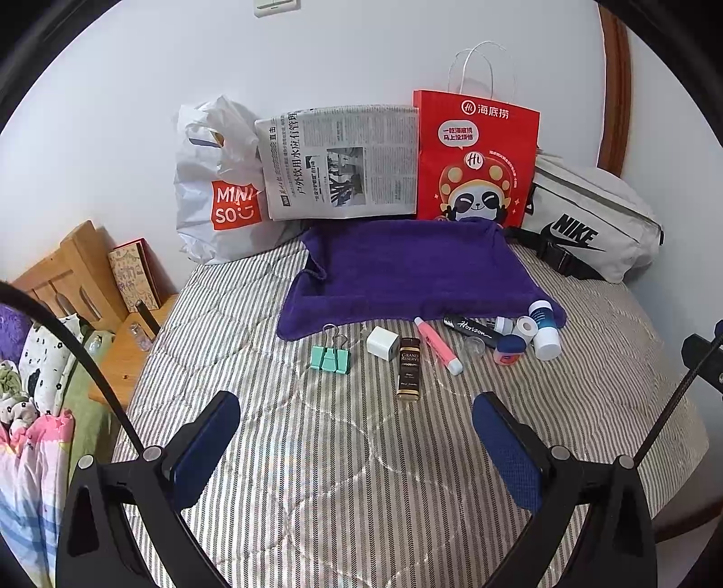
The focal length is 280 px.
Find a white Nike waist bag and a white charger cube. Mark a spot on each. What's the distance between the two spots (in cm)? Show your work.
White Nike waist bag: pixel (586, 221), depth ≈ 36.5 cm
White charger cube: pixel (382, 343), depth ≈ 29.7 cm
Gap across the image ≈ 44.9 cm
Depth gap = 36.5 - 29.7 = 6.8 cm
Distance = √(gap across the image² + depth gap²) = √(44.9² + 6.8²) = 45.4 cm
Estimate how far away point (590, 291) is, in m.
0.377
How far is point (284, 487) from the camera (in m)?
0.211
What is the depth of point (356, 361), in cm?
31.4
